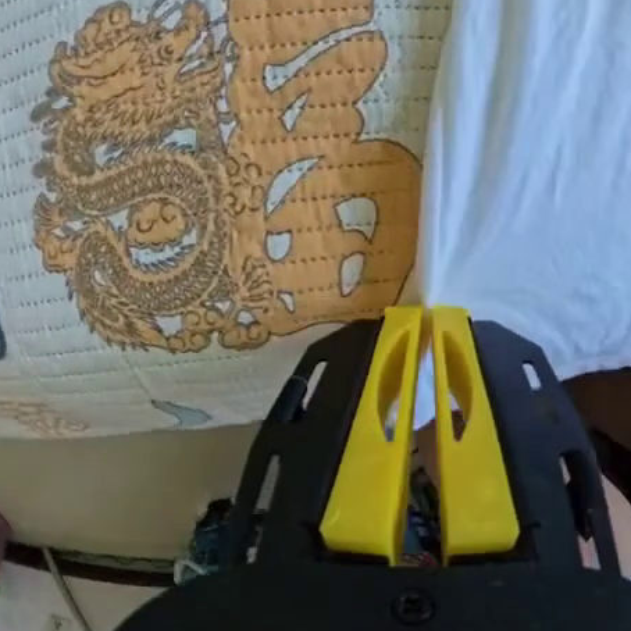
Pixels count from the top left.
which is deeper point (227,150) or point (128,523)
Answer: Point (128,523).
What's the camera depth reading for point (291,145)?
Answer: 173 mm.
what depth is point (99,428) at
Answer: 280 mm.
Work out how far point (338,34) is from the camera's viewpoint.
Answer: 149 mm.
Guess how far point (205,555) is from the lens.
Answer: 973 mm.
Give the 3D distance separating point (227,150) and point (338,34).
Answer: 73 mm.
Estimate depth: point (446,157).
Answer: 156 mm.
